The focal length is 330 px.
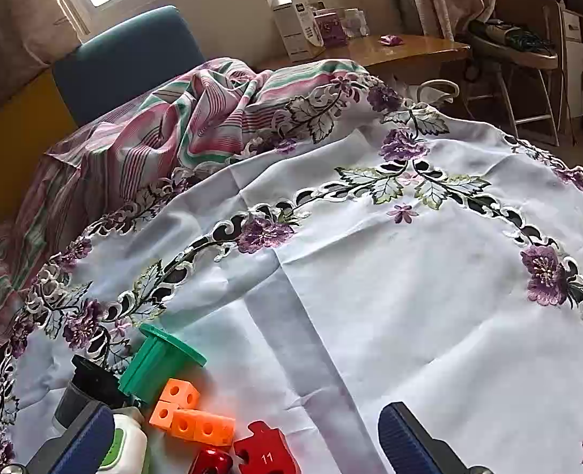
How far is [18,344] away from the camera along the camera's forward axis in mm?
322

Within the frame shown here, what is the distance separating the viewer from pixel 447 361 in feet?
0.643

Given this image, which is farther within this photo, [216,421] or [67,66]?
[67,66]

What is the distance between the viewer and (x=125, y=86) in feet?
2.388

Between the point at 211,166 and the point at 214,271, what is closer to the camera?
the point at 214,271

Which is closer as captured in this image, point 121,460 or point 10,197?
point 121,460

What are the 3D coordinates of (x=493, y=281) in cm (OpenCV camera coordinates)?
(16.6, 2.7, 23.2)

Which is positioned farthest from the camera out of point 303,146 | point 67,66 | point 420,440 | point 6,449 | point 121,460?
point 67,66

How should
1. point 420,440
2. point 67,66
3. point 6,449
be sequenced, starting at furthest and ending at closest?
point 67,66, point 6,449, point 420,440

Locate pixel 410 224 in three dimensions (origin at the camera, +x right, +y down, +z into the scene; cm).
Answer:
(11.4, -1.6, 30.2)

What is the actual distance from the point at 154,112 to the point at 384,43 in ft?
2.416

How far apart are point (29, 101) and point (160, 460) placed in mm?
952

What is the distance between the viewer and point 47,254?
532mm

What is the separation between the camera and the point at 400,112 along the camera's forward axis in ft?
1.443

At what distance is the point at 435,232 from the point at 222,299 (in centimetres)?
20.6

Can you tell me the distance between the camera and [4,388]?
270 mm

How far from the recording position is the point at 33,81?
63.9 centimetres

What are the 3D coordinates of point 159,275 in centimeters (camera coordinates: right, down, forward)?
(-14.3, 3.9, 33.5)

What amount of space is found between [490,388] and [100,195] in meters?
0.572

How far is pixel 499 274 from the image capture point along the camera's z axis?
0.235 meters

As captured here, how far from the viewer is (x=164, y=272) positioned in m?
0.333

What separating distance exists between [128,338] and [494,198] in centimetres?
40.3

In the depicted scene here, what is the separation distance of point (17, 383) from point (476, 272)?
0.515 meters
